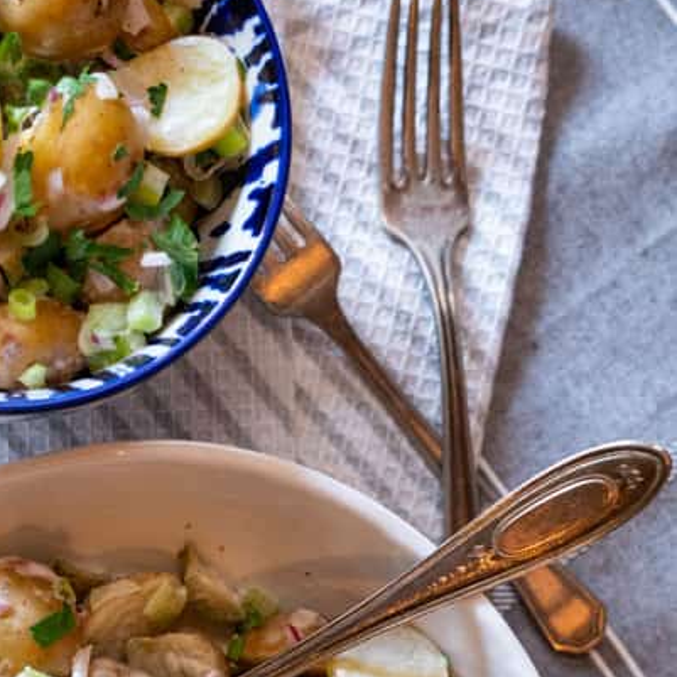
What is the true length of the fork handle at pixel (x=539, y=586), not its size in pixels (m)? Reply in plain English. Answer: Measured along its longest side, the fork handle at pixel (x=539, y=586) is about 0.126 meters.
